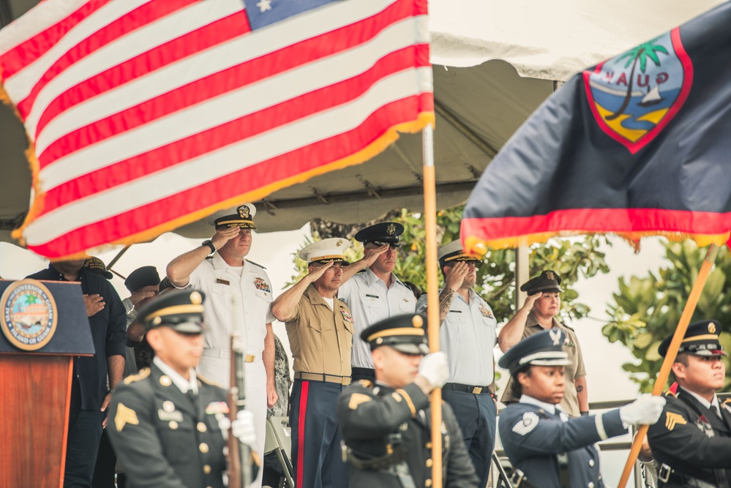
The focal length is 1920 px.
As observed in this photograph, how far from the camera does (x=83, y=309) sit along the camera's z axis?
448 inches

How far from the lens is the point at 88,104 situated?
10680 millimetres

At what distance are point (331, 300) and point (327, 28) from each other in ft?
15.5

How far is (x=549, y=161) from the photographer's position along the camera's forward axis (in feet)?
32.9

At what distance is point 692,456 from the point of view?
10391 mm

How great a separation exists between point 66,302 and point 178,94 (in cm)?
159

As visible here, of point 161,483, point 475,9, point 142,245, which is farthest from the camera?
point 142,245

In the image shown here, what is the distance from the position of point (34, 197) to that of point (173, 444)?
259cm

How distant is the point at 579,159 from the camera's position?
1037cm

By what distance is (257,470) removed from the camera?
8969mm

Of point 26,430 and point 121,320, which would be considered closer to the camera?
point 26,430

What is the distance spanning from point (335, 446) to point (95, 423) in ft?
6.10

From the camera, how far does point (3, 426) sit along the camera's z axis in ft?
34.1

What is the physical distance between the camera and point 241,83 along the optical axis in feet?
33.9

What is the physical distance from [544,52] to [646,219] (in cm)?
205

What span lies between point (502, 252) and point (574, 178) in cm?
1434

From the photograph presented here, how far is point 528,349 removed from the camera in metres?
10.1

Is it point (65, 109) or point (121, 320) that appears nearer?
point (65, 109)

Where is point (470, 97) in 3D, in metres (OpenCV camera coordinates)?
(0.92, -1.27, 16.66)

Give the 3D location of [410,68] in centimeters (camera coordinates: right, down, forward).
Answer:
(23, -89, 968)

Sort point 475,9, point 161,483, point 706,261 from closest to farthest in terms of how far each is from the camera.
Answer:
point 161,483 < point 706,261 < point 475,9

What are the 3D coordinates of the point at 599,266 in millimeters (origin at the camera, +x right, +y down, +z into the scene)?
(2965, 287, 24250)

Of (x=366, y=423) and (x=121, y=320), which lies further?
(x=121, y=320)
